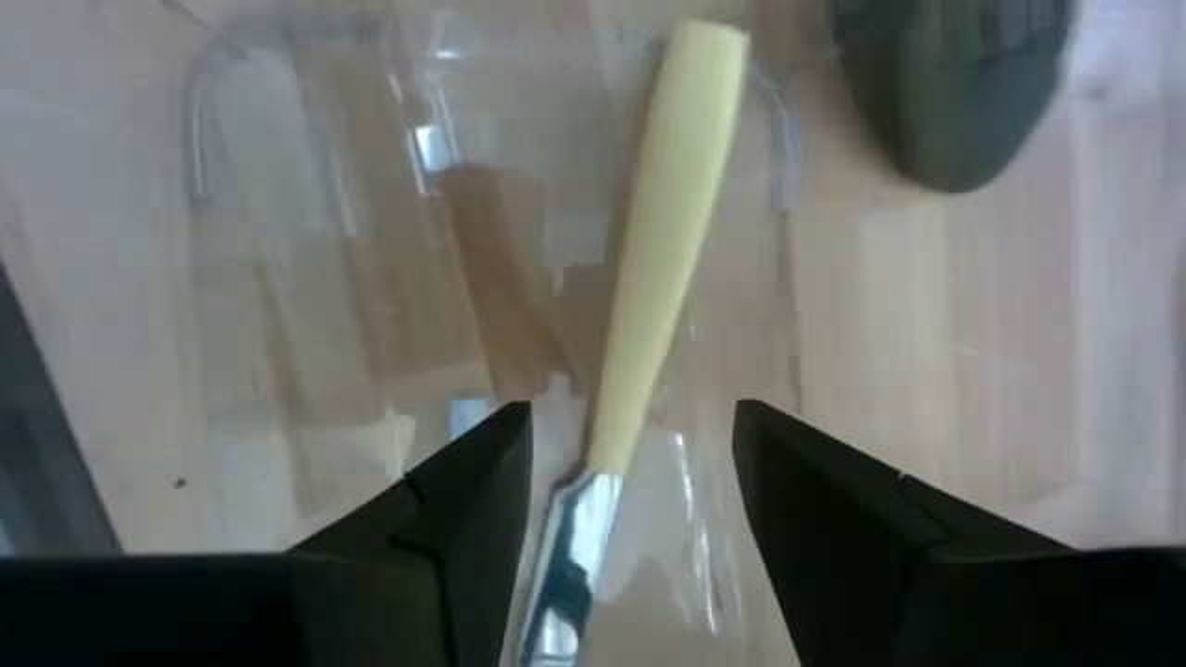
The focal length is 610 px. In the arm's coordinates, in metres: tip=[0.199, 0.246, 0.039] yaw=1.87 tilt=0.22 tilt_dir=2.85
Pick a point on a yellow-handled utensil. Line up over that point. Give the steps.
Yellow-handled utensil: pixel (647, 278)
Spot straight below the gripper: (611, 375)
Gap right in the picture ≈ 0.007 m
Gap up in the picture ≈ 0.024 m
Picture right, in the arm's axes = (cos(yaw), sin(yaw)) = (cos(1.87), sin(1.87)) = (-0.295, 0.956)
Picture up, in the arm's axes = (-sin(yaw), cos(yaw)) = (-0.956, -0.295)
Move = gap right × picture right + gap up × picture up = 0.007 × (-0.295, 0.956) + 0.024 × (-0.956, -0.295) = (-0.025, 0.000) m
Goal = tip + move = (0.199, 0.246) + (-0.025, 0.000) = (0.174, 0.246) m
Length of the move = √((-0.025)² + 0.000²) = 0.025 m
Lined up to begin with (within 0.02 m)? 0.025 ≥ 0.02, so no
